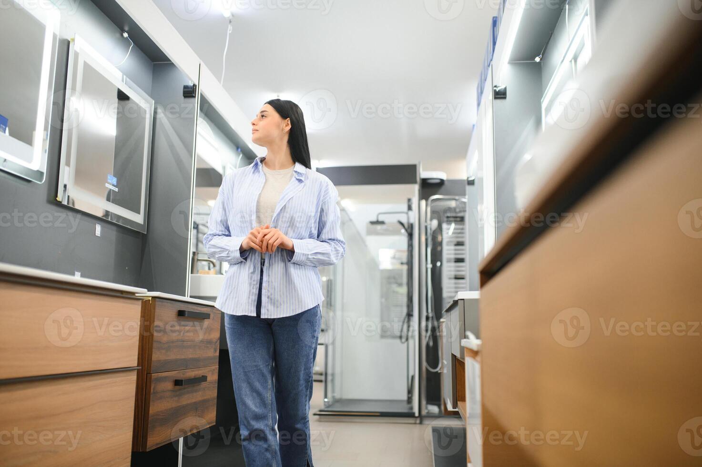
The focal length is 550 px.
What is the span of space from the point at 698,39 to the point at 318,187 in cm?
170

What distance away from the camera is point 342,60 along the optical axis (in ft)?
15.7

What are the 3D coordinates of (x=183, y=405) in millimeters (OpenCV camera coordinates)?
(-675, 694, 2232)

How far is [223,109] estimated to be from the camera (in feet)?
11.3

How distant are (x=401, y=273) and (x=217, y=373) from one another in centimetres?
310

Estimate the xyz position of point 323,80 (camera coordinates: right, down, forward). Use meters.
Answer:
(-0.26, -1.44, 5.20)

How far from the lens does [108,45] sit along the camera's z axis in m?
2.51

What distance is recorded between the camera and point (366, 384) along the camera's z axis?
5.55 m

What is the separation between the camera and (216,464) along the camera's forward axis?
8.57 ft

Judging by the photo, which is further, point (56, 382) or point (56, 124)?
point (56, 124)

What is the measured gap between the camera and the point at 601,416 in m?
0.52

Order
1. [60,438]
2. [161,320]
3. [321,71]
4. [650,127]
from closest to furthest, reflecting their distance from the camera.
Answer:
[650,127] < [60,438] < [161,320] < [321,71]

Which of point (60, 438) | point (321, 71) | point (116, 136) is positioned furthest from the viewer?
point (321, 71)

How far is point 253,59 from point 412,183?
6.18 feet

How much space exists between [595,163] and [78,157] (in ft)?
7.28

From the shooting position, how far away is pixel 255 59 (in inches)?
189

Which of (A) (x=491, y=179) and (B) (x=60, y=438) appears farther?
(A) (x=491, y=179)

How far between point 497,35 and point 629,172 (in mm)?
2599

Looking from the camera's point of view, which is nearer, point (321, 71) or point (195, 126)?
point (195, 126)

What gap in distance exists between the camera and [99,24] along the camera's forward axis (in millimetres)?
2424

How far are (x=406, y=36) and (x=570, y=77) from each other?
2.44 metres

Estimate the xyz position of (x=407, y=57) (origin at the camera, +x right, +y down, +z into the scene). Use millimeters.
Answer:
(483, -1501, 4711)

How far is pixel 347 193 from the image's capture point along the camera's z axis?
18.5ft
